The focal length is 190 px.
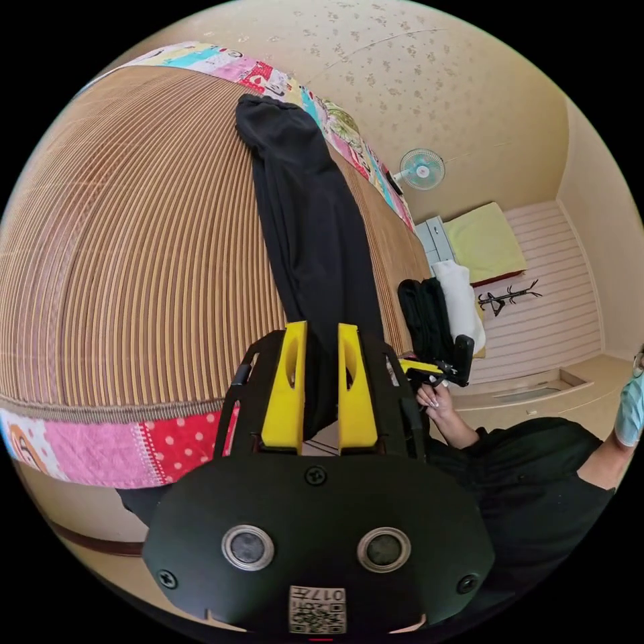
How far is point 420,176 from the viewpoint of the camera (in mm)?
1137

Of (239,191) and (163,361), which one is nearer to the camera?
(163,361)

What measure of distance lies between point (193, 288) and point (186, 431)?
0.15 m

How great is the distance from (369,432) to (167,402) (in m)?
0.19

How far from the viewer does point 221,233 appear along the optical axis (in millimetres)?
209

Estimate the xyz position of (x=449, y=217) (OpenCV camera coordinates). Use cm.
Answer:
(168.5, -151.8, 198.7)

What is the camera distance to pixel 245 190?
0.805 ft

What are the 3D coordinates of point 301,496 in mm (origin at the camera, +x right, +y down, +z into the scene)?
(-7, 47, 41)

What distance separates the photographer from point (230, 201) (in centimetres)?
22.4

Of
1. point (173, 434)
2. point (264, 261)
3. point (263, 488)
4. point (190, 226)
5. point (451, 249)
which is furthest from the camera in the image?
point (451, 249)

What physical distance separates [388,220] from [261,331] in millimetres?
903

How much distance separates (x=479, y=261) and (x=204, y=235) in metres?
2.77

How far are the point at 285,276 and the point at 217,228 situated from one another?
0.12 m

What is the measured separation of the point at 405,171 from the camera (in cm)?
119.3

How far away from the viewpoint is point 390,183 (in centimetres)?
122.8

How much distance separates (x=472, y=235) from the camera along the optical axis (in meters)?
1.82

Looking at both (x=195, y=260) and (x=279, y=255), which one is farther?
(x=279, y=255)

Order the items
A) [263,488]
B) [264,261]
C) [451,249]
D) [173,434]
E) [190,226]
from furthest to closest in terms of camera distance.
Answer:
[451,249] → [264,261] → [190,226] → [173,434] → [263,488]

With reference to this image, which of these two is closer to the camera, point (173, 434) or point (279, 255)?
point (173, 434)

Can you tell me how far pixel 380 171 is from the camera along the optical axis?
1.13 meters

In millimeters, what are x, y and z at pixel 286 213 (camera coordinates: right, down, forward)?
(-64, -192, 279)

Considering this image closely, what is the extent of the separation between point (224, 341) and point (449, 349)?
28.74 inches

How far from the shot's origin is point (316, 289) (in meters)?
0.28
